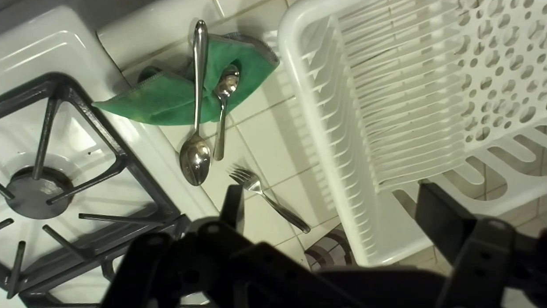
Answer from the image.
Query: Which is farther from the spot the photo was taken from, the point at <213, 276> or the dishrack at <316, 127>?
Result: The dishrack at <316, 127>
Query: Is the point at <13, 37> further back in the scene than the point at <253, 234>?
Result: Nope
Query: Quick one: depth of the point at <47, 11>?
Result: Approximately 30.0 centimetres
